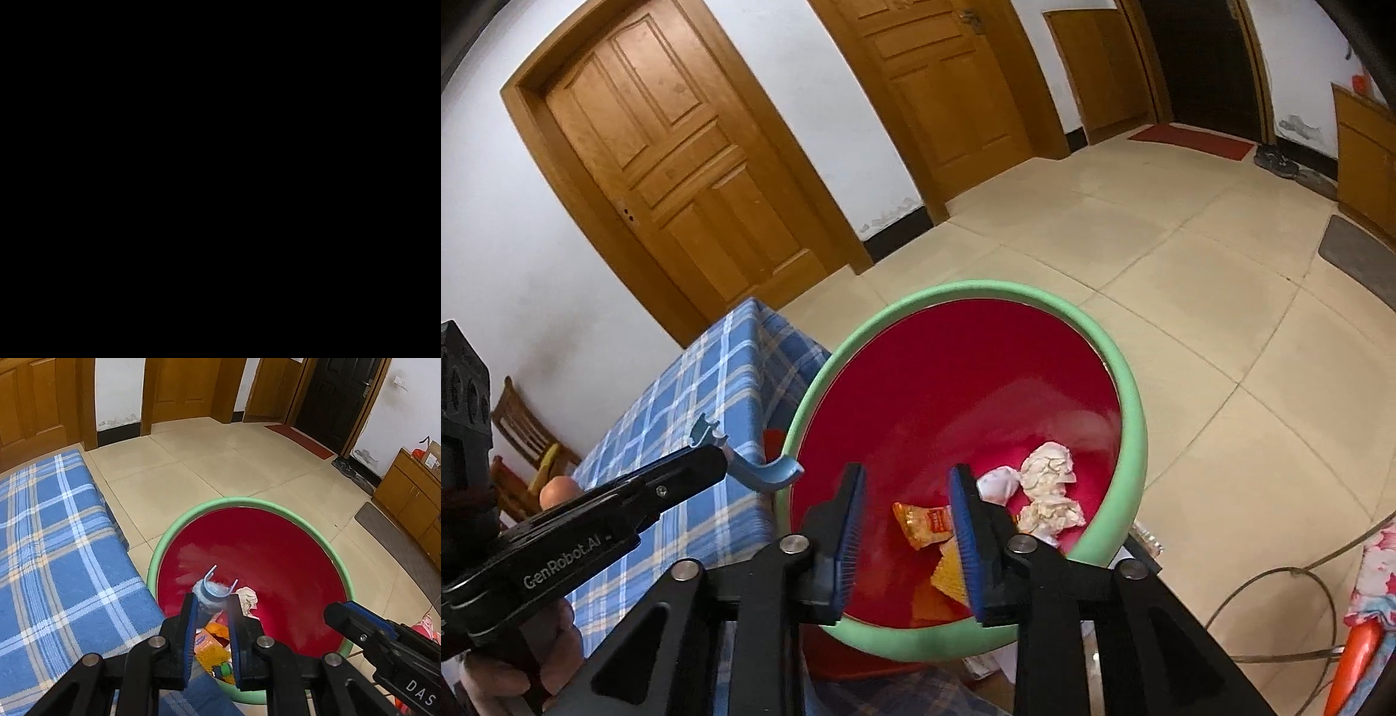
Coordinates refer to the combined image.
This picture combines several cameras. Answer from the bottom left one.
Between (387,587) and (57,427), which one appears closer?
(387,587)

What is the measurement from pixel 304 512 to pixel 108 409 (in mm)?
1452

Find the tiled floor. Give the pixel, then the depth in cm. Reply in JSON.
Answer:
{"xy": [218, 468], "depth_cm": 139.3}

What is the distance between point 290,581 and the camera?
348mm

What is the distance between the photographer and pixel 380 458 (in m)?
1.780

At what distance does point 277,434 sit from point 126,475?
5.527 ft

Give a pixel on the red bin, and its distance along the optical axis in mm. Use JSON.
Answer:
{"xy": [290, 565], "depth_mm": 332}

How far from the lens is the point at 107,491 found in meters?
1.056

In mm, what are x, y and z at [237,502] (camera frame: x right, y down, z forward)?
(22, -46, 285)

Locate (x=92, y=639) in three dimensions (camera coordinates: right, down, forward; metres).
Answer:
(-0.096, 0.077, 0.133)

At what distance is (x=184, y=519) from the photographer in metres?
0.253

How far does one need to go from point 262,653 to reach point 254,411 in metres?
2.531

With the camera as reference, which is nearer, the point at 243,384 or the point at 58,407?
the point at 58,407

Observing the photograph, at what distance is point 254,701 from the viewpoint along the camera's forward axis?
140mm

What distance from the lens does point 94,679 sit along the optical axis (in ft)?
0.176

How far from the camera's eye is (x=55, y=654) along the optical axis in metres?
0.115

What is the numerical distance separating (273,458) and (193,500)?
0.912 m

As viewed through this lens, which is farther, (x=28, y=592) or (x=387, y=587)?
(x=387, y=587)

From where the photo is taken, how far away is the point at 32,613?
0.128m

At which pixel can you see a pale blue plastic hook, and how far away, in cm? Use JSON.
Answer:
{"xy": [212, 593], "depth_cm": 12.7}
